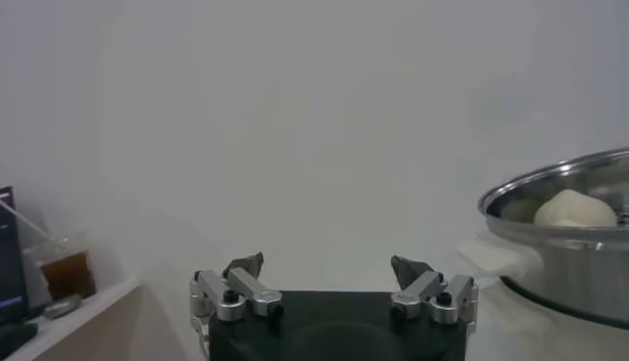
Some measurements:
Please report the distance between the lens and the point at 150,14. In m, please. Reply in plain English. The depth is 0.618 m.
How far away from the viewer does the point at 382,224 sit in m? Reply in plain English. Its depth is about 0.637 m.
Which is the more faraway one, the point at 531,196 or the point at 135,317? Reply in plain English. The point at 135,317 is further away.
